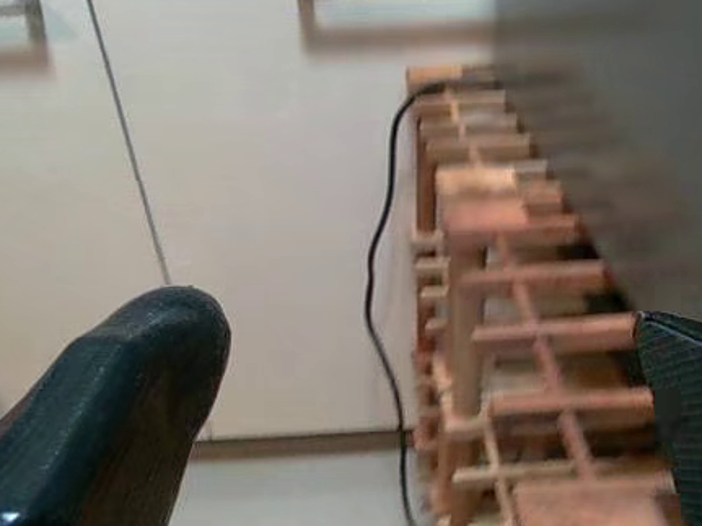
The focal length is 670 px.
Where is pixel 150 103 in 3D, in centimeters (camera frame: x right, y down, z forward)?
(-19.4, -15.6, 64.6)

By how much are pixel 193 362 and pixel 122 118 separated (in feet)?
2.037

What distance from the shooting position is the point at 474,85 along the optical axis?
58.9 centimetres

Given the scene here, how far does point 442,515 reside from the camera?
0.595 m

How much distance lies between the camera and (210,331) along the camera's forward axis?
0.318ft

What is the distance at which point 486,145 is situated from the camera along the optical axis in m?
0.488

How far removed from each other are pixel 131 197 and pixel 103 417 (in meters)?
0.684

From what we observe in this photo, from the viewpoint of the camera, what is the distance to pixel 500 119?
0.537m

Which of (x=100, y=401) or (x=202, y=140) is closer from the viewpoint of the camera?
(x=100, y=401)

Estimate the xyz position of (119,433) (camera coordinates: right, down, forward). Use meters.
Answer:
(-0.023, 0.017, 0.067)

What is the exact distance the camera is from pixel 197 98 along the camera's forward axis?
25.22 inches

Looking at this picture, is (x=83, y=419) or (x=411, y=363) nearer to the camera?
(x=83, y=419)

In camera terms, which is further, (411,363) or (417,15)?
(411,363)

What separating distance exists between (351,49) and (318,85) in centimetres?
4.7

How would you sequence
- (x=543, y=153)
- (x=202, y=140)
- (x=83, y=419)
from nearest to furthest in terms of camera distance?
(x=83, y=419)
(x=543, y=153)
(x=202, y=140)

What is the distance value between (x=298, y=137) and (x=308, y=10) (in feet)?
0.413

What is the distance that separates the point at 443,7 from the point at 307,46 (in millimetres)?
129

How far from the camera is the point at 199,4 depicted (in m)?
0.586

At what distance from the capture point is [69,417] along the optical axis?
65mm

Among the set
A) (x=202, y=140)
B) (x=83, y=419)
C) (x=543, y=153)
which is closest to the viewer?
(x=83, y=419)

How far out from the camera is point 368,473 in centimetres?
91.6

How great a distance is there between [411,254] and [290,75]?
245mm

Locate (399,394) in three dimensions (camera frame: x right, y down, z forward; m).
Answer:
(0.069, 0.181, 0.903)
